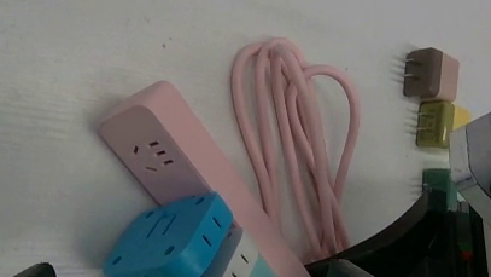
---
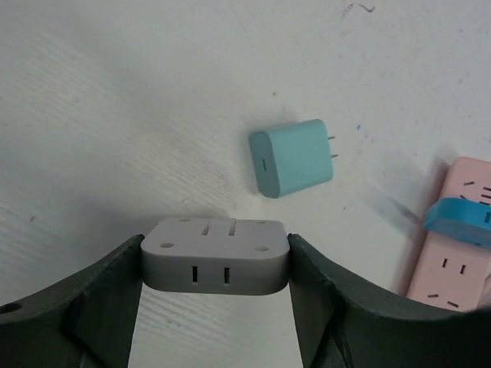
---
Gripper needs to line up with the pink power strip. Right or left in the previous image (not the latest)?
Left.

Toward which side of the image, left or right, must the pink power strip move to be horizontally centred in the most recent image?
Left.

